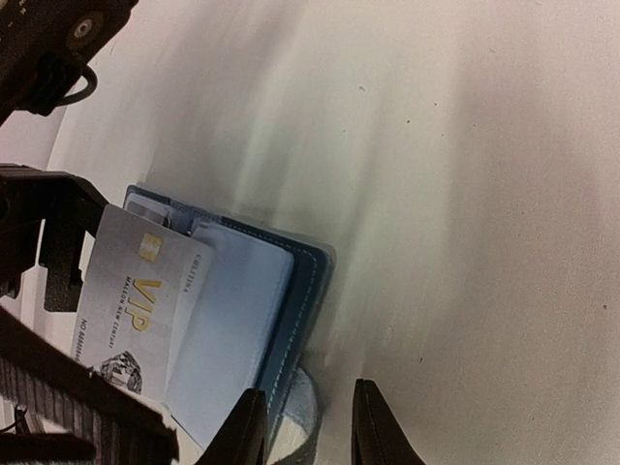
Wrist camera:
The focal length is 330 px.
Figure out whether the spot at pixel (x=536, y=332) or the spot at pixel (x=128, y=417) is nearer the camera.
spot at pixel (x=128, y=417)
What distance separates the spot at pixel (x=231, y=245) from the camera in millimeters? Digits only.
131
the spot at pixel (x=531, y=104) vs the spot at pixel (x=122, y=93), which is further away
spot at pixel (x=122, y=93)
